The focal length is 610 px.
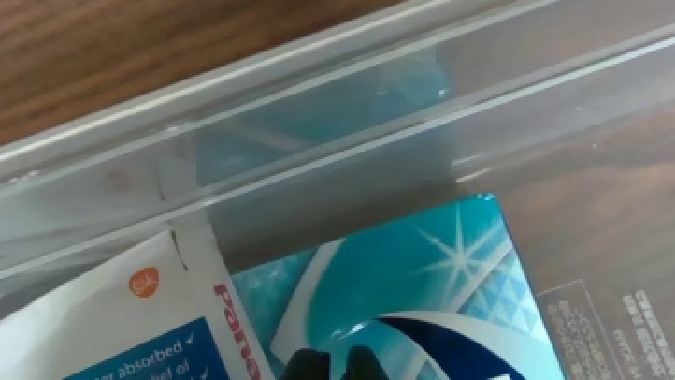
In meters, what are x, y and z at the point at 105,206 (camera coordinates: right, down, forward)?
(-0.061, 0.004, 0.159)

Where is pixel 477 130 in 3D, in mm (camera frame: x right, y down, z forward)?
(36, -15, 155)

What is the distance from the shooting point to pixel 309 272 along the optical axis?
0.414 ft

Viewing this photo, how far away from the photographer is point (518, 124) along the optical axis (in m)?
0.154

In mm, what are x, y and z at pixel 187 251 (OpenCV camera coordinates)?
(-30, 12, 123)

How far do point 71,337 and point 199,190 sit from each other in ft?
0.165

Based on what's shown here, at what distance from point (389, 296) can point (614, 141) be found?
0.242 ft

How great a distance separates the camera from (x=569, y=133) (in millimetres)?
153

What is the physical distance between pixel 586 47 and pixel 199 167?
0.105m

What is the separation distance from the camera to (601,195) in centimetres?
15.1

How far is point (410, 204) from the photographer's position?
15.3 centimetres

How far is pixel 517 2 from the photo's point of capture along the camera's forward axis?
15.9 cm

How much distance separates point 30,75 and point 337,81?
0.086 meters

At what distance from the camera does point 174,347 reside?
0.393 ft

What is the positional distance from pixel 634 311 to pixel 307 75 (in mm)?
99

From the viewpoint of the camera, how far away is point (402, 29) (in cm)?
16.0

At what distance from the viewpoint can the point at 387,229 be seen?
126mm

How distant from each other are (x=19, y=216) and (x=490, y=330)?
12.4 centimetres
